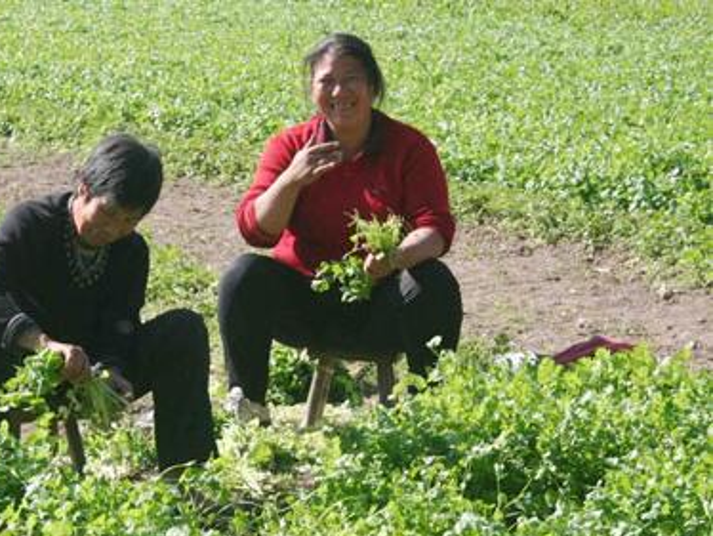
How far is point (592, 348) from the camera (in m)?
11.987
